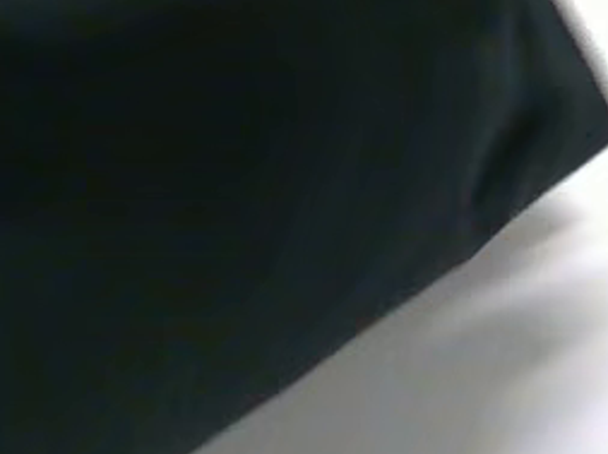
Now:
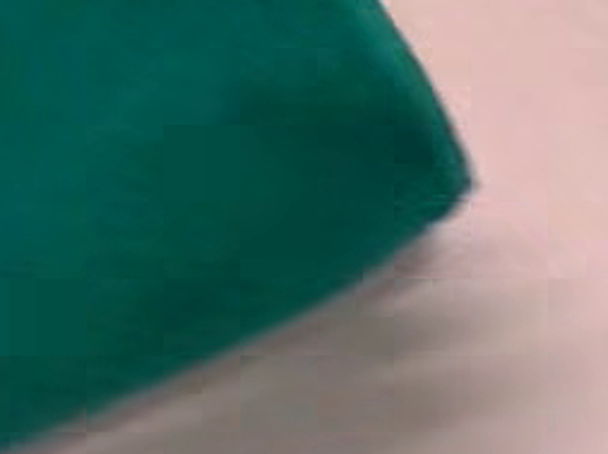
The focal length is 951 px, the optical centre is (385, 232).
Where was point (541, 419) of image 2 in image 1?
[547, 340]
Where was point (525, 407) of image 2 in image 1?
[524, 329]
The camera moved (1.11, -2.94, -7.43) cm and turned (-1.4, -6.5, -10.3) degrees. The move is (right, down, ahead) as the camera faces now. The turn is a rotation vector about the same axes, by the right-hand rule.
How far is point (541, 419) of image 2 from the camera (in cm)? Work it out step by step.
Match in image 1: (547, 340)
Lens distortion: small
Corrected for the turn = (547, 340) rotated by (1.4, 6.5, 10.3) degrees = (639, 357)
Shift in x = 639 - 541 = 98 px
Pixels from centre = 639 - 385 = 254 px
Depth = (focal length · move right - pixels from centre · move ahead) / shift = (951 · 1.11 - 254 · (-7.43)) / 98 = (1055.61 - (-1887.22)) / 98 = 2942.83 / 98 = 30.0 cm
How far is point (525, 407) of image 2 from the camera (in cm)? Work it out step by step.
Match in image 1: (524, 329)
Lens distortion: small
Corrected for the turn = (524, 329) rotated by (1.4, 6.5, 10.3) degrees = (617, 341)
Shift in x = 617 - 525 = 92 px
Pixels from centre = 617 - 385 = 232 px
Depth = (focal length · move right - pixels from centre · move ahead) / shift = (951 · 1.11 - 232 · (-7.43)) / 92 = (1055.61 - (-1723.76)) / 92 = 2779.37 / 92 = 30.2 cm
